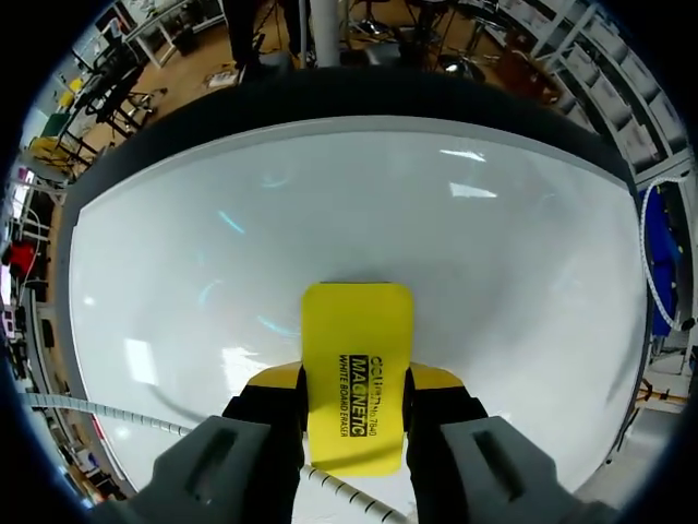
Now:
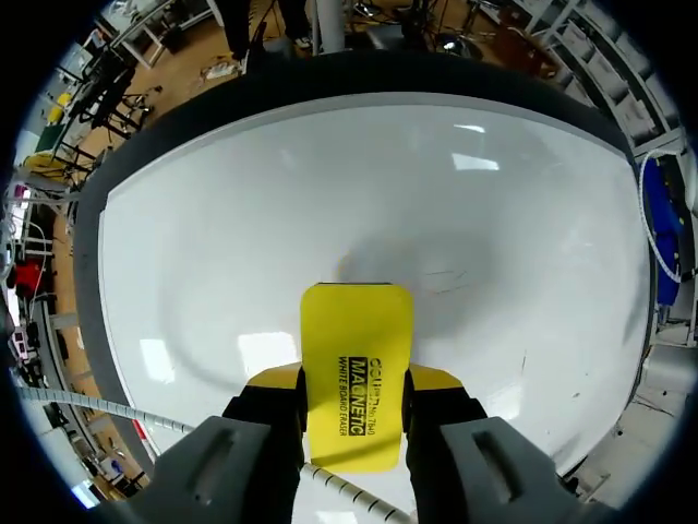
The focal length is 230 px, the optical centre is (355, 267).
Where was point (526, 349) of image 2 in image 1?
hidden
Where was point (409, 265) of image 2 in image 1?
hidden
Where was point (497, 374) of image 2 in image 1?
hidden
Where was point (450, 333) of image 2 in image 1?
hidden
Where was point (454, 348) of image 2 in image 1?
hidden
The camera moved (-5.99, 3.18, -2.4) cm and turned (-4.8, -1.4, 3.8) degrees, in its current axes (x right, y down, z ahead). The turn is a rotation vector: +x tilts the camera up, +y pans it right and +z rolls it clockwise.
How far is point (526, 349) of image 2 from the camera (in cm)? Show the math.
Match in image 1: hidden, so can't triangulate
Depth by eye ≈ 14.6 cm
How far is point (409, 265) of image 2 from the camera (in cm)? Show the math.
Match in image 1: hidden, so can't triangulate
Depth by eye ≈ 14.8 cm
